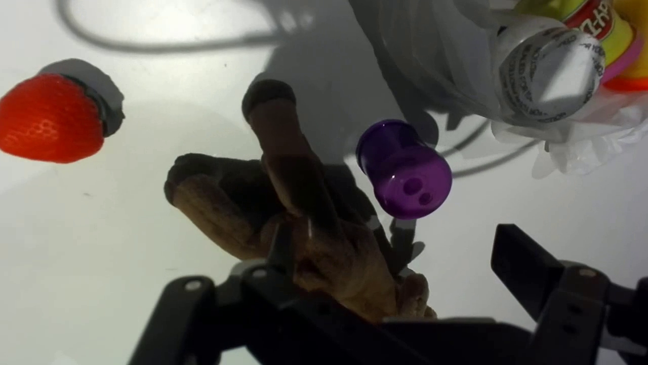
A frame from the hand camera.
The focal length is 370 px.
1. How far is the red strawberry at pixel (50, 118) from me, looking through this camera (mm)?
~176 millimeters
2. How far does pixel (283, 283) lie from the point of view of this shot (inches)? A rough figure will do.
~4 inches
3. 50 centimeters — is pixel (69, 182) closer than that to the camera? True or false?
true
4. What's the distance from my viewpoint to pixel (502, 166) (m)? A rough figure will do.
~0.28 meters
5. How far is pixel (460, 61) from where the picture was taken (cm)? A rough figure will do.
~17 centimeters
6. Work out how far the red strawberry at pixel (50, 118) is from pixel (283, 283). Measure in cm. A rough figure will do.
~15 centimeters
